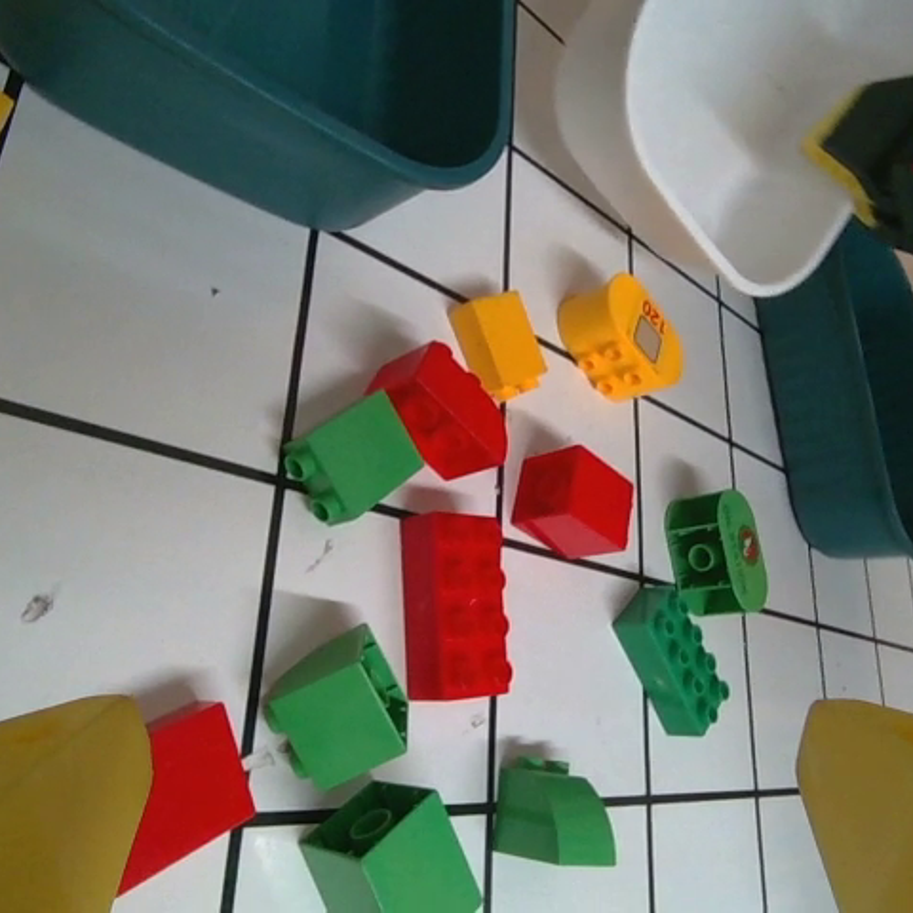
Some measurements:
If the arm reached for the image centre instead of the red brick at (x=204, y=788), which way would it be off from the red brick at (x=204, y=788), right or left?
right

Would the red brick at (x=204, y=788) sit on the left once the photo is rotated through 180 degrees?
no

